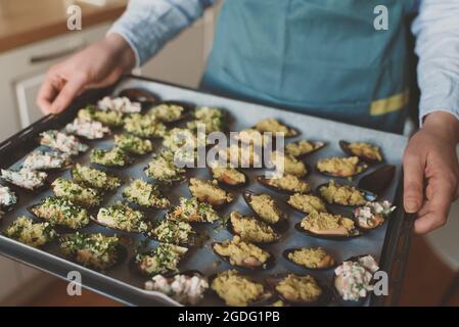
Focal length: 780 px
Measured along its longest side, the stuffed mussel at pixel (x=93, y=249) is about 79 millimetres.
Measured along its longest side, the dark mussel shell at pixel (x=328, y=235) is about 85 millimetres.
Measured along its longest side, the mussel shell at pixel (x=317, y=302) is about 78 millimetres.
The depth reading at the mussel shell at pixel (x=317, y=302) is 883 millimetres.
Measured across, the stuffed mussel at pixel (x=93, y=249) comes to 41 millimetres.
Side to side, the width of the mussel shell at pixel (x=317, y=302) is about 36 millimetres.
